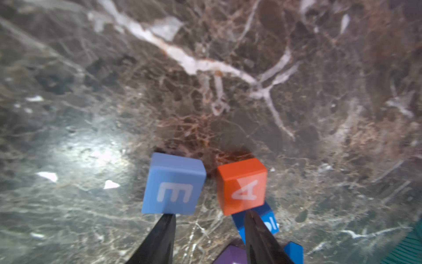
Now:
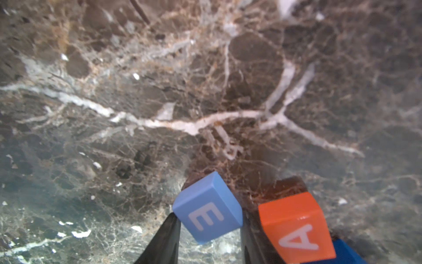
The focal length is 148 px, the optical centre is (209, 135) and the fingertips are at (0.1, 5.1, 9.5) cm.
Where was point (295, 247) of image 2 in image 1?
[241, 198]
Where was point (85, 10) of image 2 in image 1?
out of view
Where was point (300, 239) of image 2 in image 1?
[247, 192]
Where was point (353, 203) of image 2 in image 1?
[277, 171]
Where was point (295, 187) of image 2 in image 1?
[252, 153]
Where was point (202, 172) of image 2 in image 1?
[181, 119]
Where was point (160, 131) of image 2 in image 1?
[148, 48]
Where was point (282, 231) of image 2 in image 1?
[236, 186]
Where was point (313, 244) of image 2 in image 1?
[254, 196]
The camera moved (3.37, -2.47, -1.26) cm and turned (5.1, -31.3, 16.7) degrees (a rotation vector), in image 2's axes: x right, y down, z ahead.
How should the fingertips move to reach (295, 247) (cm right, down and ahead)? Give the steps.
Same point in image 1: (241, 198)
Lens distortion: small
Without the rotation = (241, 198) rotated by (-5.1, 31.3, -16.7) degrees = (386, 211)
Shift in x = 386 - 295 = 91 px
Pixels from centre = 386 - 209 = 177 px
Depth = (focal length · move right - pixels from centre · move ahead) / shift = (148 · 3.37 - 177 · (-1.26)) / 91 = (498.76 - (-223.02)) / 91 = 721.78 / 91 = 7.9 cm
Right of the camera ≈ 4.6 cm
Down from the camera ≈ 5.6 cm
From the fingertips = (right, down, depth) - fingertips = (4.6, 5.6, 7.9) - (0.1, 5.1, 9.5) = (4.5, 0.5, -1.6) cm
Between the fingers? maybe
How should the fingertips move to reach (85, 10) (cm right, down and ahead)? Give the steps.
Same point in image 1: out of view, so can't triangulate
Estimated depth ≈ 7.9 cm
Right of the camera ≈ -6.6 cm
Down from the camera ≈ -6.3 cm
From the fingertips = (right, down, depth) - fingertips = (-6.6, -6.3, 7.9) - (0.1, 5.1, 9.5) = (-6.7, -11.4, -1.6) cm
Between the fingers? no
